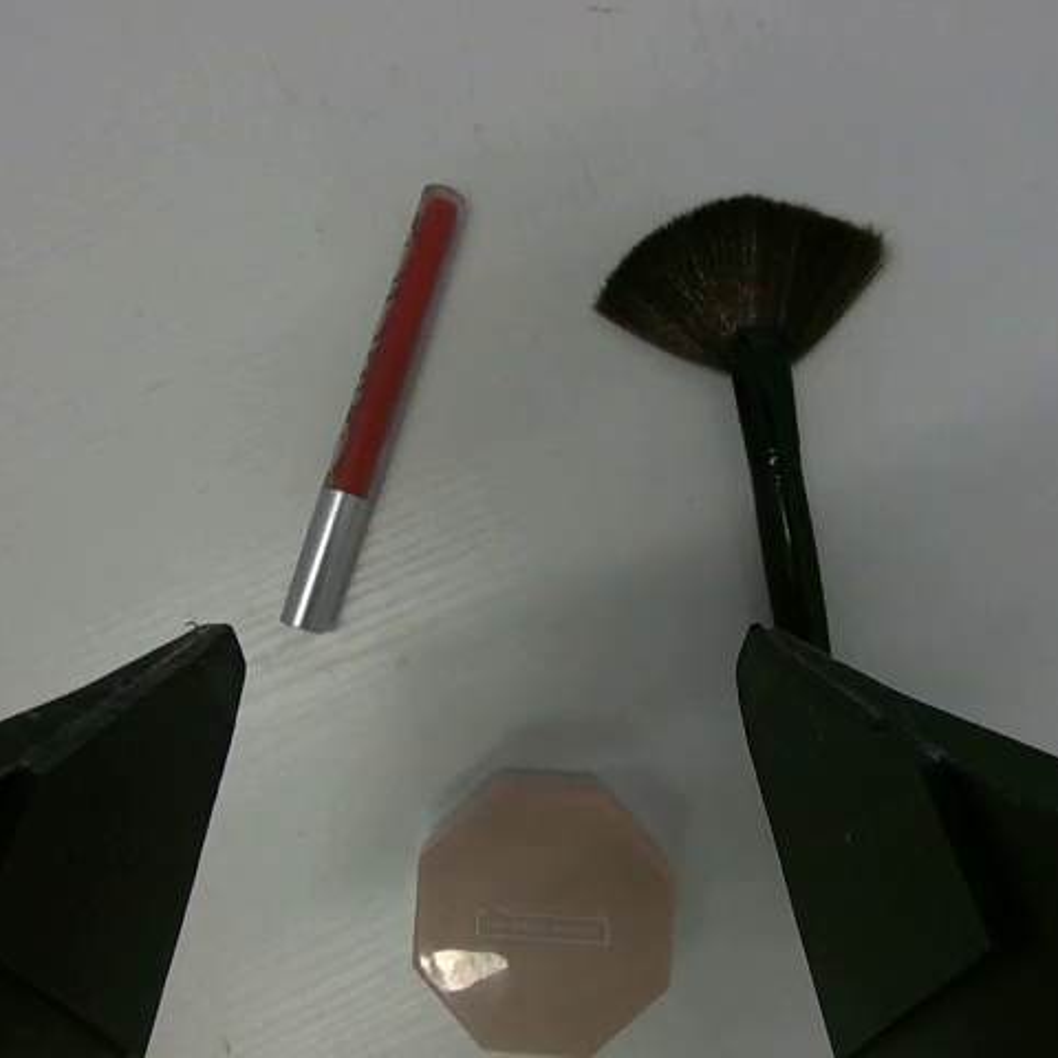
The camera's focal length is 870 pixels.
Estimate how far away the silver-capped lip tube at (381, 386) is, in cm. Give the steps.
Actual span ≈ 13.0 cm
Edges: (305, 629), (445, 188)
Span in the image = √((445 − 305)² + (629 − 188)²) = 463 px
Depth = focal length × actual span ÷ span in the image = 870 × 13.0 ÷ 463 = 24.4 cm
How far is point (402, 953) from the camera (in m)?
0.235
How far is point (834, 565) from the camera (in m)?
0.240
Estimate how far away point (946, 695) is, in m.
0.235
